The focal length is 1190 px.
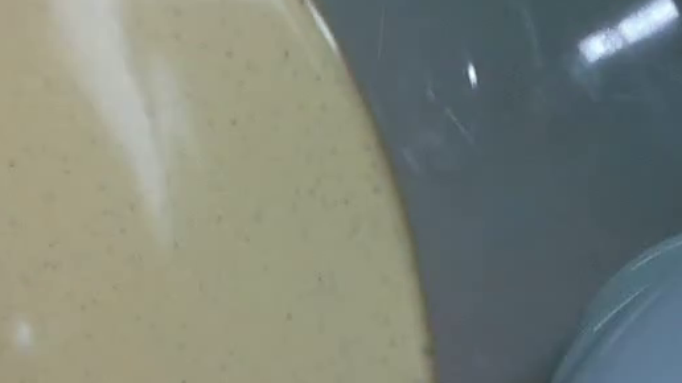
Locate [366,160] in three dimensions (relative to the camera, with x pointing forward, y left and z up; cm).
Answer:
(14.6, -0.3, 0.4)

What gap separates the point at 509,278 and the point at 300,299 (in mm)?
166

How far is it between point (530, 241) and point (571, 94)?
0.041m

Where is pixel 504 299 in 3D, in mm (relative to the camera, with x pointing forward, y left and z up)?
(317, -44, -29)

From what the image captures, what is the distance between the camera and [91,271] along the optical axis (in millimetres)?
198

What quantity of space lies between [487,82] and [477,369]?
7.8 centimetres

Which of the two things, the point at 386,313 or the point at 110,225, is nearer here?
the point at 386,313

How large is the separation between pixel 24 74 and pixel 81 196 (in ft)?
0.067

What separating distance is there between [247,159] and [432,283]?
0.540 ft

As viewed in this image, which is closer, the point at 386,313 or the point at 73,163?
the point at 386,313

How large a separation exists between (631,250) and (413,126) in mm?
68

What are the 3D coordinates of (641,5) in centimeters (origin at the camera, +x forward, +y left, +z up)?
(31.7, -8.1, 5.0)

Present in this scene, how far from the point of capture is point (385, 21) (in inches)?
12.88

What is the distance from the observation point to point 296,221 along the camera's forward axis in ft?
0.519

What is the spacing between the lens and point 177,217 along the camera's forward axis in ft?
0.591

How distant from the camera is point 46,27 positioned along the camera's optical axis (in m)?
0.183

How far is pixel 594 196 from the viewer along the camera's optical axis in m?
0.315

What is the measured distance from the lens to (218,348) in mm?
176

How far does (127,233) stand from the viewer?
190 millimetres

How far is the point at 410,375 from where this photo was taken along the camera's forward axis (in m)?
0.143
